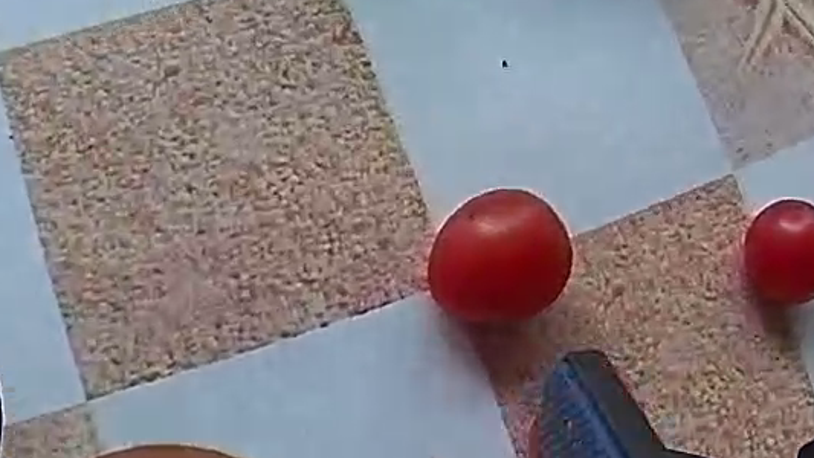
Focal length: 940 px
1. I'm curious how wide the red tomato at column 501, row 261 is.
Looks like 2.4 centimeters.
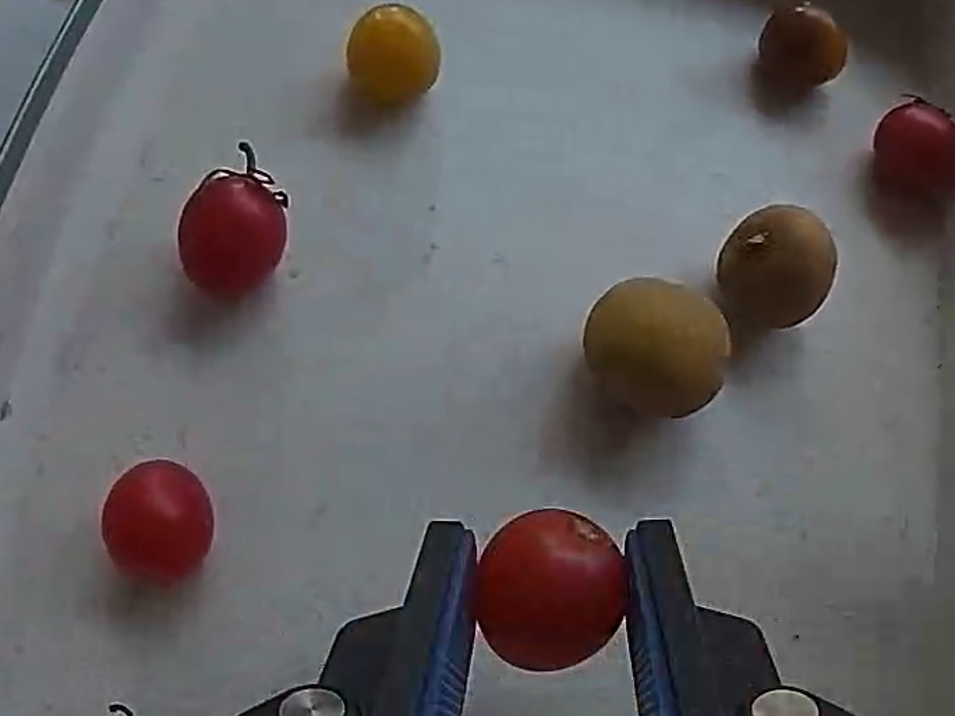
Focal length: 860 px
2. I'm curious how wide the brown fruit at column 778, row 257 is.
Looks like 2.5 centimeters.
